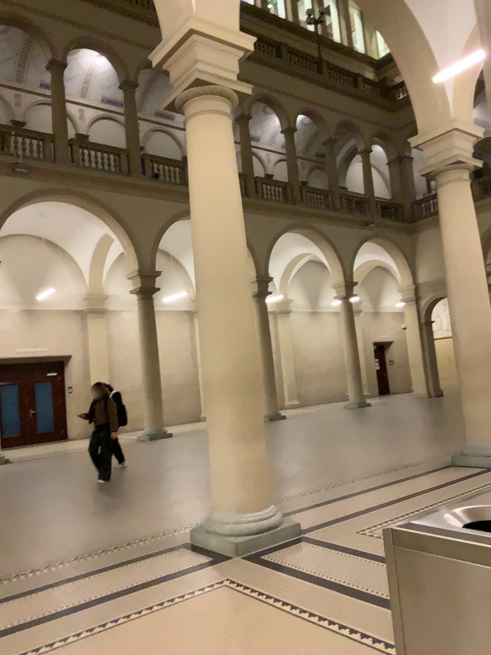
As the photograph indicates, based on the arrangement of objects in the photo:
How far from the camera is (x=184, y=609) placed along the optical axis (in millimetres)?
3453

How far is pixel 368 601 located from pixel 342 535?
4.21 ft

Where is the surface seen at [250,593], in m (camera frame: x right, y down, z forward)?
(0.04, 1.81, 3.61)

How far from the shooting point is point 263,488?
4840mm

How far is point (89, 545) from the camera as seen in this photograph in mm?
4781

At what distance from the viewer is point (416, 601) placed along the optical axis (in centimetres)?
138

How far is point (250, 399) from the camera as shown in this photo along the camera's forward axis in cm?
481

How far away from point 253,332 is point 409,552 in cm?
357

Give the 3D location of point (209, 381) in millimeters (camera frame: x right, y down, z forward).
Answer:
(-309, 542, 4859)

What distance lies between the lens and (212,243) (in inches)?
195

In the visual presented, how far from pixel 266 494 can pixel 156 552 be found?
1.06 meters

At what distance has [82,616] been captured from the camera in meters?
3.47

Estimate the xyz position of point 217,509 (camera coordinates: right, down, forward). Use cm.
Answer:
(-24, 171, 493)

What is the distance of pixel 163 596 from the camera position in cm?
368

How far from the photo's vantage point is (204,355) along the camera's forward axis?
489cm
